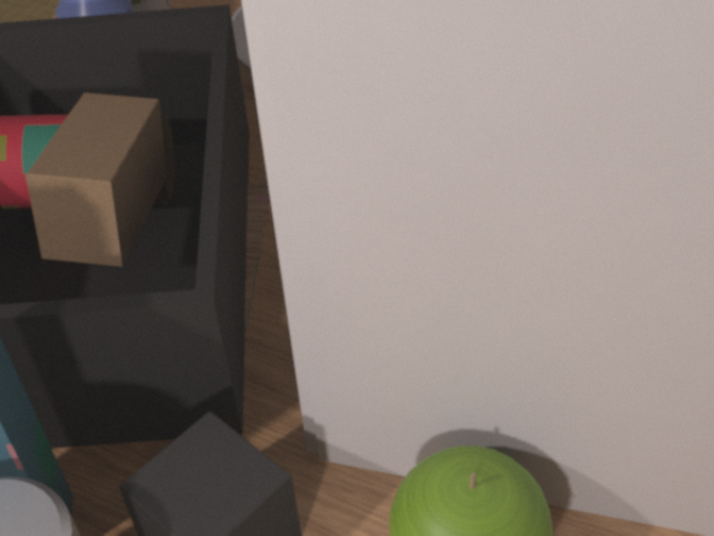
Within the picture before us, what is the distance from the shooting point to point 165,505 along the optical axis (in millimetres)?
509

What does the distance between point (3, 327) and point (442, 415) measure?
9.44 inches

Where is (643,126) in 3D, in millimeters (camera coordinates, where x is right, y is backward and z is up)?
(107, -377, 53)

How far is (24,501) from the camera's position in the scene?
0.461 m

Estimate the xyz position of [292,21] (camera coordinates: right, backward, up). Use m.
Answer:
(-0.025, -0.383, 0.094)

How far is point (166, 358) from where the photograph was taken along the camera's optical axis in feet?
1.839

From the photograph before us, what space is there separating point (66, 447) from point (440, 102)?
353 millimetres

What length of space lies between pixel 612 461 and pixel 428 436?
98mm

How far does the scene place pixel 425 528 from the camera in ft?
1.606

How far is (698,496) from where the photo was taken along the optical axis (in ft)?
1.741

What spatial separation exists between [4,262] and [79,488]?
212mm

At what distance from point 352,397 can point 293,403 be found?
93mm

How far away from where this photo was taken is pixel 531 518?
1.616 ft

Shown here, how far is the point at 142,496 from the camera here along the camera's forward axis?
1.685ft

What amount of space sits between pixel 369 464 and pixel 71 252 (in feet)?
0.715

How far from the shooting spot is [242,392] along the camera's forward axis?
0.632m

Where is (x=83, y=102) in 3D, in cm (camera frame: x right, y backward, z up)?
(-17.5, -63.7, 10.5)

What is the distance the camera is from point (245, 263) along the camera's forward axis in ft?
2.345
